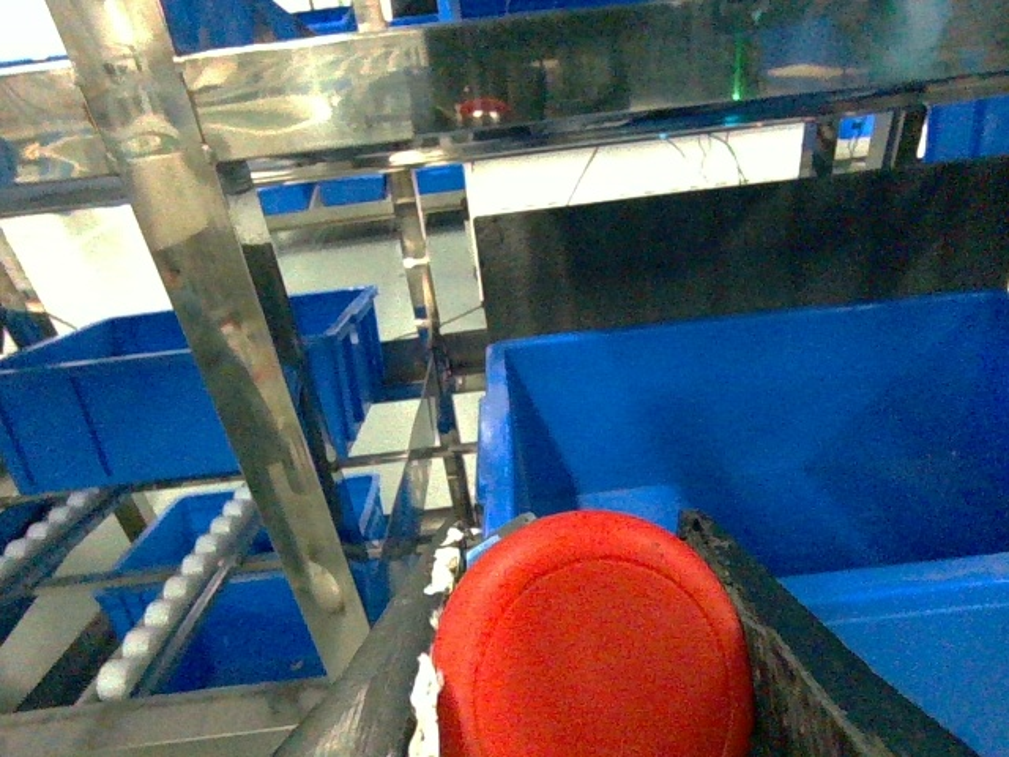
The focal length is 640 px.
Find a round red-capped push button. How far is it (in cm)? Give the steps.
Position in the image: (590, 639)
Edge pixels: (437, 633), (741, 633)
Size in pixels = 741 - 437 = 304 px
Real size ≈ 3.5 cm
Depth = focal length × real size / size in pixels = 640 × 3.5 / 304 = 7.4 cm
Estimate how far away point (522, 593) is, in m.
0.07
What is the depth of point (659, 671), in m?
0.07
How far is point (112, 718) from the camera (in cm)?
44.5
